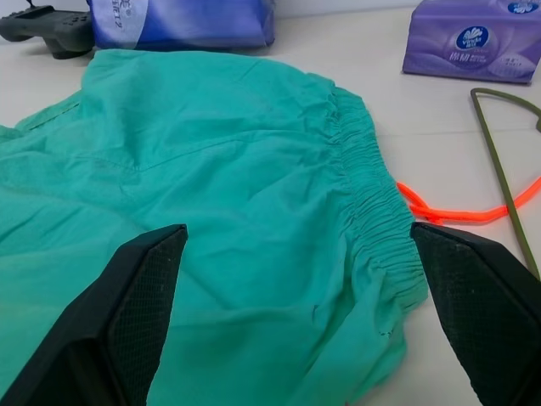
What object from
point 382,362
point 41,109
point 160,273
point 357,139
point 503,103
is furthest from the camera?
point 41,109

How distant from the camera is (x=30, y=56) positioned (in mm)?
510

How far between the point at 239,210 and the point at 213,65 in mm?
208

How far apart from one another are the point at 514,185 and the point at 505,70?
16.5cm

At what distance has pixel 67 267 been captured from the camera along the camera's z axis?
6.47 inches

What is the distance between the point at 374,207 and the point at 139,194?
0.484 feet

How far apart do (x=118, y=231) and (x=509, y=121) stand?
0.311 metres

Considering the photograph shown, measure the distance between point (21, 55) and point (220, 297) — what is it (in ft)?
1.930

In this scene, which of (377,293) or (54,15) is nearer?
(377,293)

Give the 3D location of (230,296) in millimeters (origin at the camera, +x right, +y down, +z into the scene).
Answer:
(-18, 43, 153)

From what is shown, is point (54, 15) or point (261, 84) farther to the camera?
point (54, 15)

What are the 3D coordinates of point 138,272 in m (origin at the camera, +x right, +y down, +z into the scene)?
(-0.028, 0.014, 0.069)

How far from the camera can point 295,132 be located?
248 mm

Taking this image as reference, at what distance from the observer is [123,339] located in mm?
61

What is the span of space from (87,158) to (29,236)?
7.6 cm

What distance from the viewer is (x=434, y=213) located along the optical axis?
0.196 m

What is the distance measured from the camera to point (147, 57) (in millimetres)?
352

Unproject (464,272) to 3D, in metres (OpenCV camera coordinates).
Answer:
(0.044, 0.016, 0.077)

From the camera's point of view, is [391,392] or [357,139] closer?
[391,392]

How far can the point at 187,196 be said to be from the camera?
8.39 inches

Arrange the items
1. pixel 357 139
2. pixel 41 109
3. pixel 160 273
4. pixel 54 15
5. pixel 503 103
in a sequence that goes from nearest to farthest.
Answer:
pixel 160 273
pixel 357 139
pixel 503 103
pixel 41 109
pixel 54 15

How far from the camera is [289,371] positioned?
0.121 metres

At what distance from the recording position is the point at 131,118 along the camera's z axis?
0.919 ft
